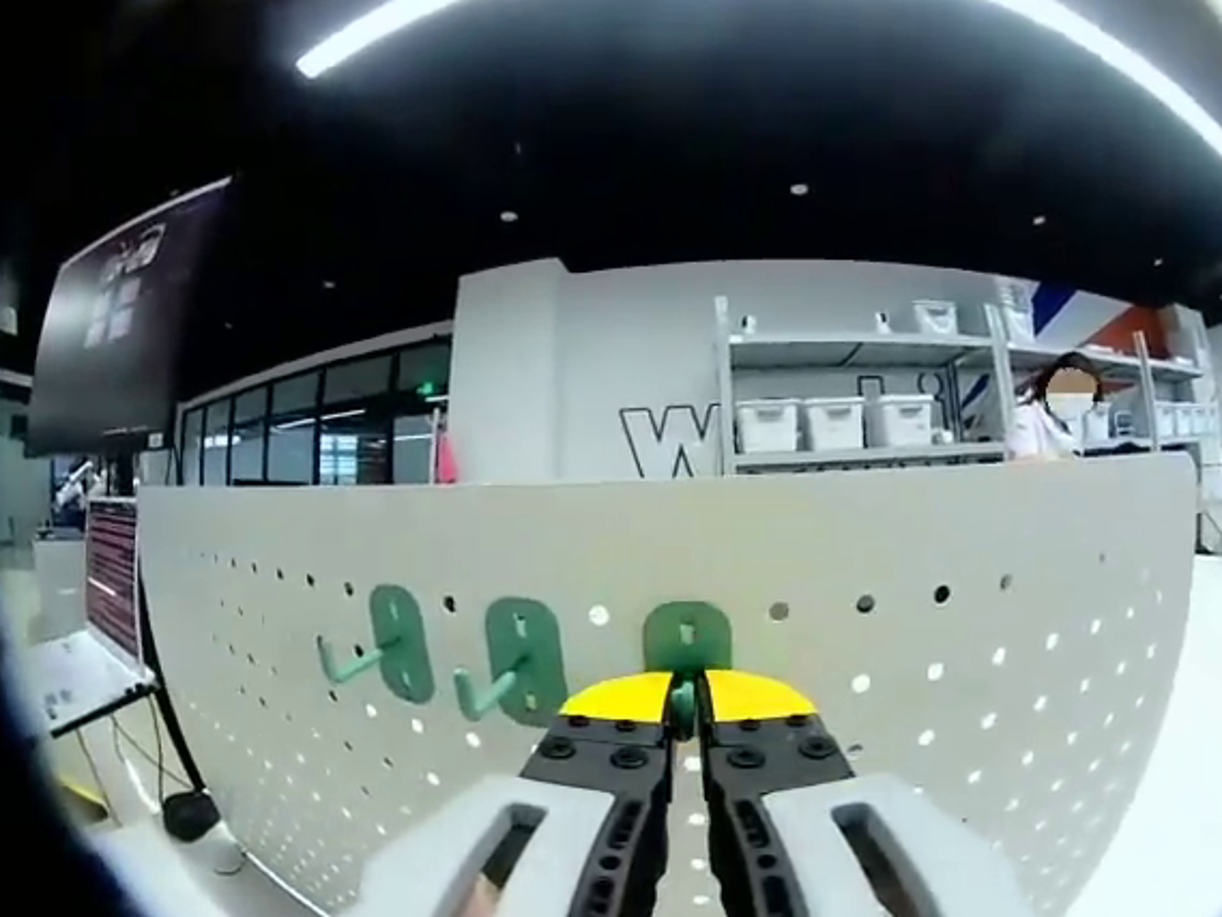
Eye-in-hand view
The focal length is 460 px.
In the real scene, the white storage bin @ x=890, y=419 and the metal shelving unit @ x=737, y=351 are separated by 0.815 m, point to point.
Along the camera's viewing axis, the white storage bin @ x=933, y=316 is 2.164 m out.
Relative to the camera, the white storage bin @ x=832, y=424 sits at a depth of 2.009 m.
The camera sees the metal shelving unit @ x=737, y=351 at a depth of 2.175 m.
